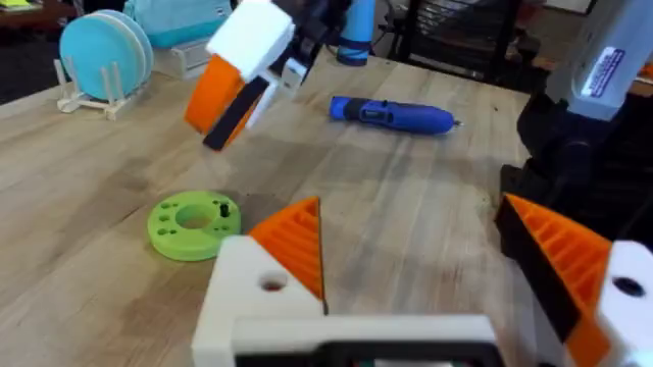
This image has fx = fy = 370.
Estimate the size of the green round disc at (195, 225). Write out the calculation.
True size ≈ 8.7 cm
Edge pixels: (147, 225), (240, 225)
Apparent size = 240 - 147 = 93 px
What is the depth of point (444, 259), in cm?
39.7
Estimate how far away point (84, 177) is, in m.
0.43
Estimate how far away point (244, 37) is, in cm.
27.4
